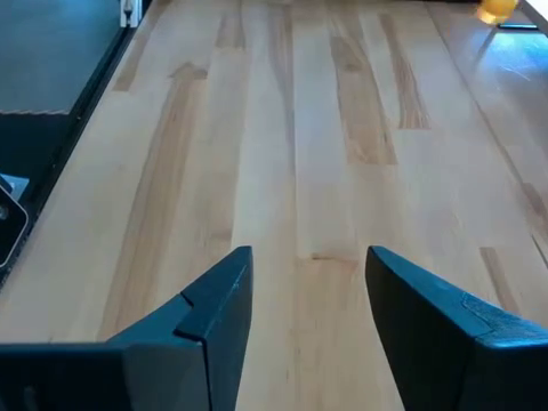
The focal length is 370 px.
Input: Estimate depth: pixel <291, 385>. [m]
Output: ~0.201m
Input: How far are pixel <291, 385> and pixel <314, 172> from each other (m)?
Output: ~0.162m
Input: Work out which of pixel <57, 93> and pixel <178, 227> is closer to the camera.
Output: Pixel <178, 227>
